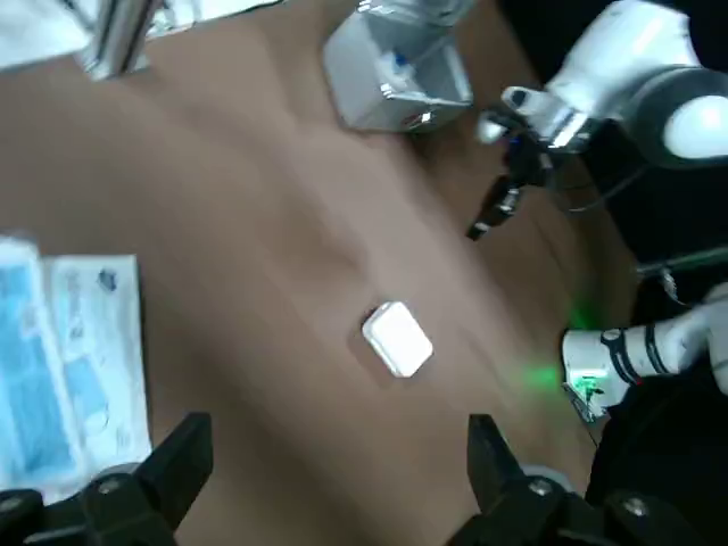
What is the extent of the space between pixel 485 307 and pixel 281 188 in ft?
1.632

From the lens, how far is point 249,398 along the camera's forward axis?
0.561 m

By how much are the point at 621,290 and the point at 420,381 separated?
0.990 meters

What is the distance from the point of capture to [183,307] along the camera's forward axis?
1.760 ft

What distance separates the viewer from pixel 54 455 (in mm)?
409

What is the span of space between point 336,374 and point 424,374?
0.616 feet

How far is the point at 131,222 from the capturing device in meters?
0.521

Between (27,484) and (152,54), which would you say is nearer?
(27,484)

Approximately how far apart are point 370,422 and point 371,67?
1.833 ft

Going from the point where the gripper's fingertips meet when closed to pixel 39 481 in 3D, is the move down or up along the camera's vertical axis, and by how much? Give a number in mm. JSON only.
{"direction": "down", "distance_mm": 134}

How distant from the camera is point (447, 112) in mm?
831

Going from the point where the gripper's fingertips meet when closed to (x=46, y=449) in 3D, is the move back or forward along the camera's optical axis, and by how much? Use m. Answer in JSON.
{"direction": "forward", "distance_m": 0.251}

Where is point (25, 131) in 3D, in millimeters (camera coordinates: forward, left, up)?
(476, 370, 161)

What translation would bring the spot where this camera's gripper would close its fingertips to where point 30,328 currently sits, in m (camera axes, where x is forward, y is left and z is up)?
(0.264, 0.315, 0.004)

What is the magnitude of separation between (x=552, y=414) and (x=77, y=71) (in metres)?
1.054

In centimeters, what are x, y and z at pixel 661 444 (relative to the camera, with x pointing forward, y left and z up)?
(93.2, -63.0, -35.2)

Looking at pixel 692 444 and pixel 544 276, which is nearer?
pixel 692 444

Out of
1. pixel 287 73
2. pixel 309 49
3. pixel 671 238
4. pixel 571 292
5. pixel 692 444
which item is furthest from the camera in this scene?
pixel 671 238

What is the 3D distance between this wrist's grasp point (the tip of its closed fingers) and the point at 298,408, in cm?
46.9

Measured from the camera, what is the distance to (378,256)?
76.5 centimetres

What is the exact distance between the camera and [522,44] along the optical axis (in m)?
1.381

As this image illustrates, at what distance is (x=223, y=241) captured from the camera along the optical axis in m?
0.590

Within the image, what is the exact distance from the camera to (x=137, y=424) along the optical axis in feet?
1.534

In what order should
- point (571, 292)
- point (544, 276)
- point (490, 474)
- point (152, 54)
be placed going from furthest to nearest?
point (571, 292) → point (544, 276) → point (152, 54) → point (490, 474)

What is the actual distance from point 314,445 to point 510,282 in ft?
2.011

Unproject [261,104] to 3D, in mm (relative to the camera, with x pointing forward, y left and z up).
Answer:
(683, 163, 272)

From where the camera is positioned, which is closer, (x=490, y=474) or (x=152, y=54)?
(x=490, y=474)
